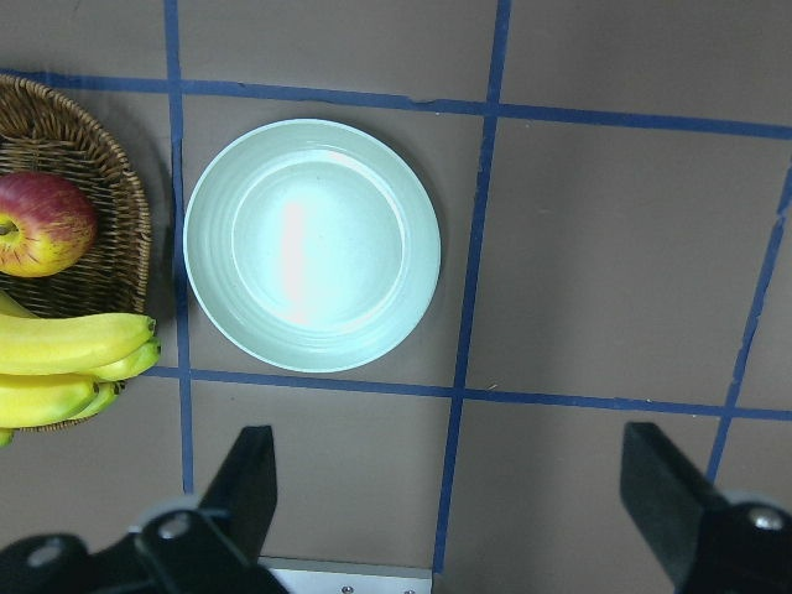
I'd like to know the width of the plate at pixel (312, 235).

0.20 metres

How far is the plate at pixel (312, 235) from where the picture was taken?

0.46 metres

